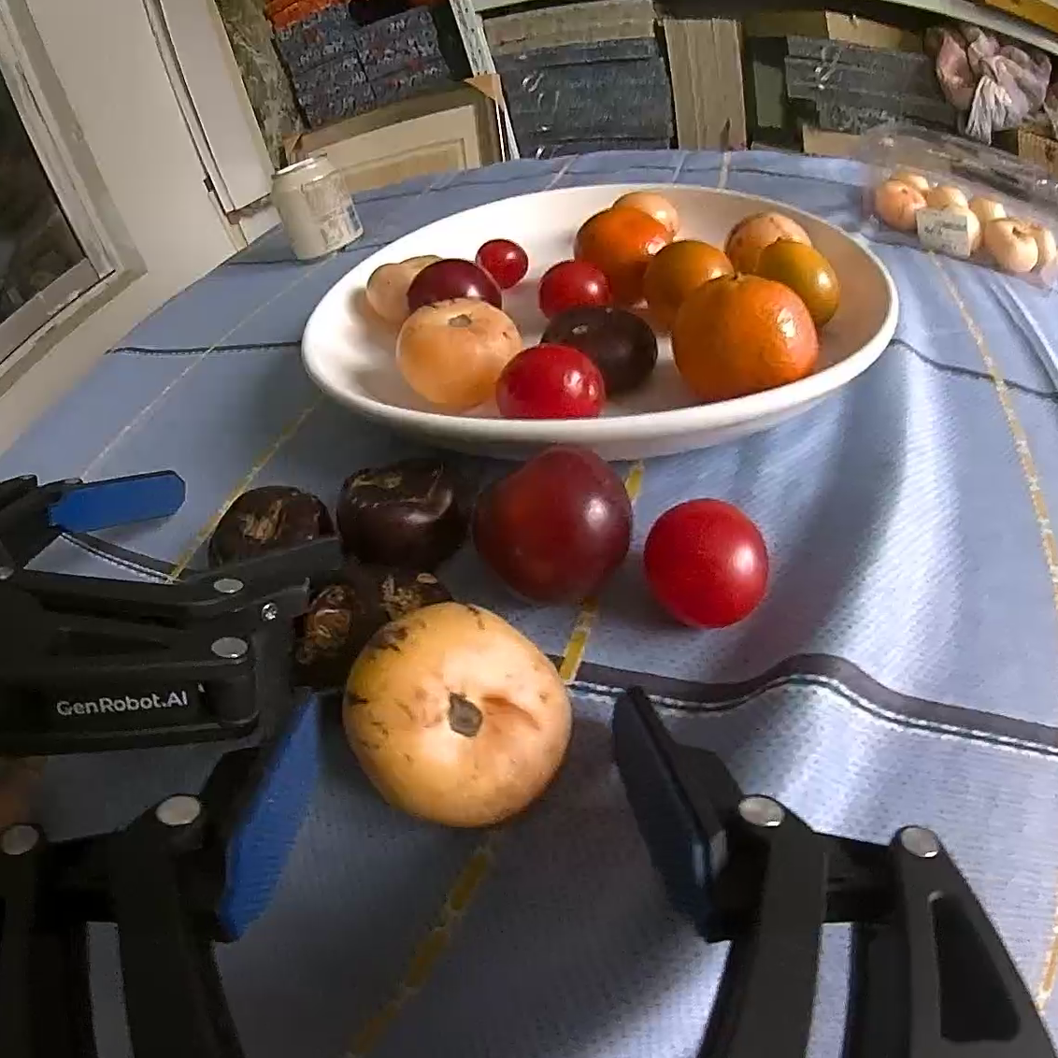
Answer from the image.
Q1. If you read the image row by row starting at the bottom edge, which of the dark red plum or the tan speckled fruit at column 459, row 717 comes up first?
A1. the tan speckled fruit

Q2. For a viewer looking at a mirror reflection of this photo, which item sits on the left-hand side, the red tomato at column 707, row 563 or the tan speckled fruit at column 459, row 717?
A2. the red tomato

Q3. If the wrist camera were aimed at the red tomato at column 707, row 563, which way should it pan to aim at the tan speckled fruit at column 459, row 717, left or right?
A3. left

